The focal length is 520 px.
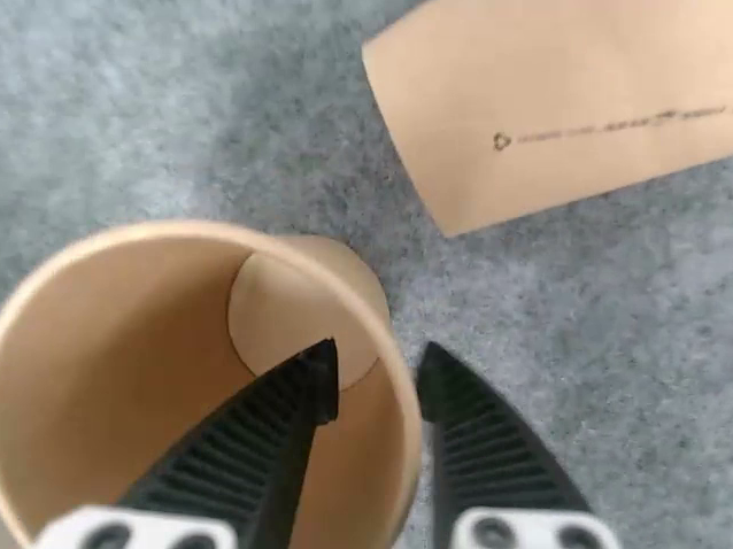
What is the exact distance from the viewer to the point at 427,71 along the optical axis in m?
0.11

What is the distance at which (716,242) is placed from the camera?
15.2cm

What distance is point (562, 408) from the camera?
164mm

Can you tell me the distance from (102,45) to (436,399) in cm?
15.1

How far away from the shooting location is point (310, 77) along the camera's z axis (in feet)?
0.53

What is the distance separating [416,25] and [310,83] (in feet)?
0.19

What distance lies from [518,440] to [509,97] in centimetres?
6.6

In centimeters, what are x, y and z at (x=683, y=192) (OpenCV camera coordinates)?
(9.3, -2.4, 15.1)

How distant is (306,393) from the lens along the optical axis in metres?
0.11

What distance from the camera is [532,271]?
0.524 ft

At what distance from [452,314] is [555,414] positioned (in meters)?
0.05

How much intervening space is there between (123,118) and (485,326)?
0.438 feet

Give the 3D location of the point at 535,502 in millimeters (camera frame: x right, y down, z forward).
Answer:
(27, 36, 82)

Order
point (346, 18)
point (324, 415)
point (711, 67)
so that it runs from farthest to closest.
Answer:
1. point (346, 18)
2. point (324, 415)
3. point (711, 67)

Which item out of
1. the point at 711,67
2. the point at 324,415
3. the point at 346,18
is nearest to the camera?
the point at 711,67

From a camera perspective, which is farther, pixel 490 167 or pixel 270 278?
pixel 270 278

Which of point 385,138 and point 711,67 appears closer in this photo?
point 711,67

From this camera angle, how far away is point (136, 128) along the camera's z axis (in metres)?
0.17

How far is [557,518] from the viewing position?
0.08 meters

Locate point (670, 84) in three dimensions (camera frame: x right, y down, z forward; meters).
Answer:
(0.056, -0.035, 0.094)

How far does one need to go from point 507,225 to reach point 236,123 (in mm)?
91

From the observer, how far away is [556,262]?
0.519 ft

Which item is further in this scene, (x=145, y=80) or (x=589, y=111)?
(x=145, y=80)
